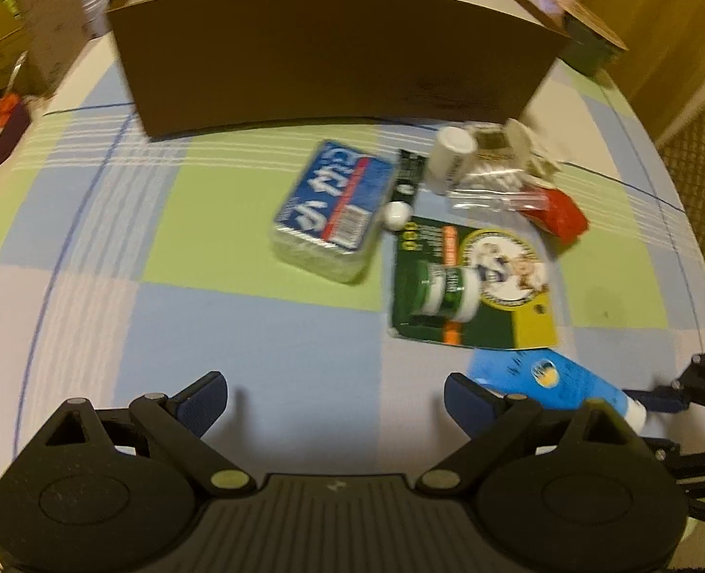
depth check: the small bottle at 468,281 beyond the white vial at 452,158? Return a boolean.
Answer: false
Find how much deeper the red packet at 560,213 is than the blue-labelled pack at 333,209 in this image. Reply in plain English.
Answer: The red packet at 560,213 is more remote from the camera than the blue-labelled pack at 333,209 by 3.2 cm.
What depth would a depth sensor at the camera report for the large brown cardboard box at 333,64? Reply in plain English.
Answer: Judging by eye, the large brown cardboard box at 333,64 is 21.5 cm from the camera.
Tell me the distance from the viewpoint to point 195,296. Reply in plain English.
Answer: The depth of point 195,296 is 19.3 cm.
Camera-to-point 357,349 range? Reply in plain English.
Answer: Judging by eye, point 357,349 is 19.6 cm from the camera.
